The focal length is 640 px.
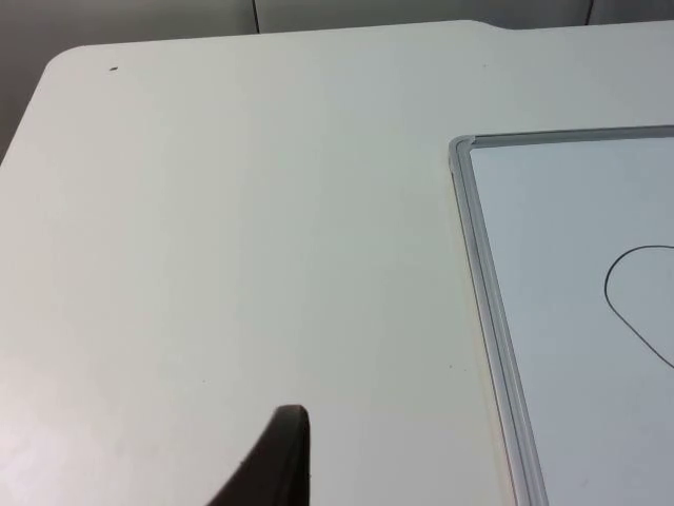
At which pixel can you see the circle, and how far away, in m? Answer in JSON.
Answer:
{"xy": [632, 306], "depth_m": 0.460}

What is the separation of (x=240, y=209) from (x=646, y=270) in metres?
0.324

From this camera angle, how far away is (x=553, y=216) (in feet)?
1.717

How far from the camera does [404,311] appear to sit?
18.63 inches

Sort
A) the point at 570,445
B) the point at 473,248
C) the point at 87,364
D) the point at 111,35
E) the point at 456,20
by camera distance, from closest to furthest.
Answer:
the point at 570,445, the point at 87,364, the point at 473,248, the point at 456,20, the point at 111,35

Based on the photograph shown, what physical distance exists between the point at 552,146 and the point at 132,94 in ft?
1.393

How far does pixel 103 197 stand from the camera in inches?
22.54

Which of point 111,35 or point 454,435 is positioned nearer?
point 454,435

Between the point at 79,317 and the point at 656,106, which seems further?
the point at 656,106

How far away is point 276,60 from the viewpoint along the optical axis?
0.708 m

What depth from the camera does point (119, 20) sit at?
0.787 meters

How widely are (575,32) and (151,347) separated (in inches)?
22.08

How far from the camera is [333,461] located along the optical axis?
40.1 centimetres

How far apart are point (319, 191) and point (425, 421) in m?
0.234

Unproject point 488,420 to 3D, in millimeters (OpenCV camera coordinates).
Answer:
(94, 99, 413)

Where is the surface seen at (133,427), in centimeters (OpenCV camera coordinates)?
(-13.5, 10.6, 42.4)

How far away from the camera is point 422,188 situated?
0.561 metres

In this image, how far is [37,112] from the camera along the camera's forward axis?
0.666 m
